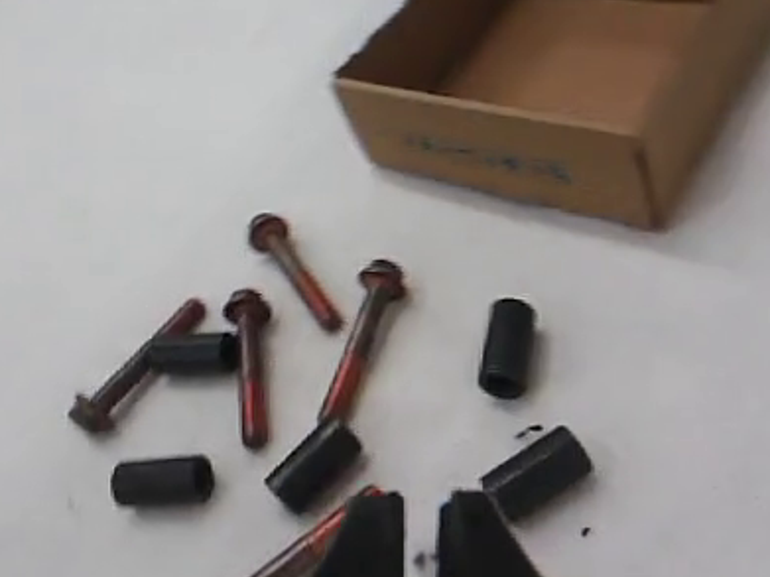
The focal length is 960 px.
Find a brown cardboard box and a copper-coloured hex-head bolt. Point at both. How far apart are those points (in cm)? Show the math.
Brown cardboard box: at (564, 65), depth ≈ 45.3 cm
Copper-coloured hex-head bolt: at (249, 312), depth ≈ 40.0 cm
Gap in the image plane ≈ 18.0 cm
Depth gap = 45.3 − 40.0 = 5.3 cm
Distance = √(gap in the image plane² + depth gap²) = √(18.0² + 5.3²) = 18.8 cm
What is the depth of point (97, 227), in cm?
48.6
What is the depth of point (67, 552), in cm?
35.9
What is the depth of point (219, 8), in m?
0.59
